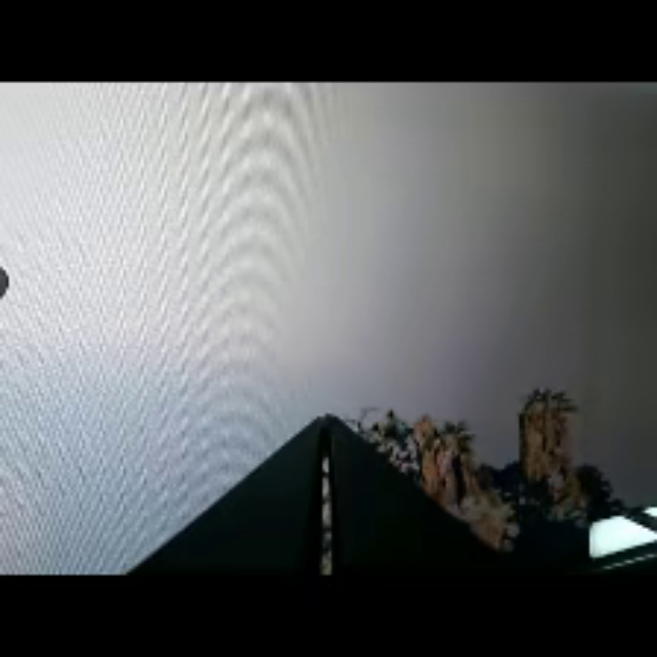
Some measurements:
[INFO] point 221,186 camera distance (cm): 24.4
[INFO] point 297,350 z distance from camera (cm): 26.4
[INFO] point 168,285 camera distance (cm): 24.2
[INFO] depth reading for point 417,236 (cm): 27.7
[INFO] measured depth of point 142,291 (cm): 23.8
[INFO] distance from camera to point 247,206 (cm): 24.9
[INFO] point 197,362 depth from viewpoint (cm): 24.9
